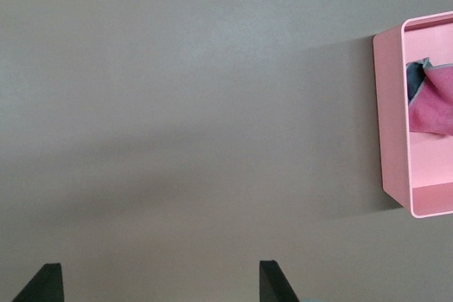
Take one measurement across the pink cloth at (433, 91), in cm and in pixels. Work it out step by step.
Real span ≈ 11.5 cm
Edge pixels: (433, 67), (433, 132)
Span in the image = 132 - 67 = 65 px
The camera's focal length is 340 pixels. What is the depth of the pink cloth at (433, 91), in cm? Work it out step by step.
Distance from the camera = focal length · real span / span in the image = 340 · 11.5 / 65 = 60.2 cm
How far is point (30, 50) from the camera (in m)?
0.615
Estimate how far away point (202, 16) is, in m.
0.597
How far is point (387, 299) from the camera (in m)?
0.691
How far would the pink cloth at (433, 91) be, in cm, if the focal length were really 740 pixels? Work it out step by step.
Distance from the camera = focal length · real span / span in the image = 740 · 11.5 / 65 = 130.9 cm
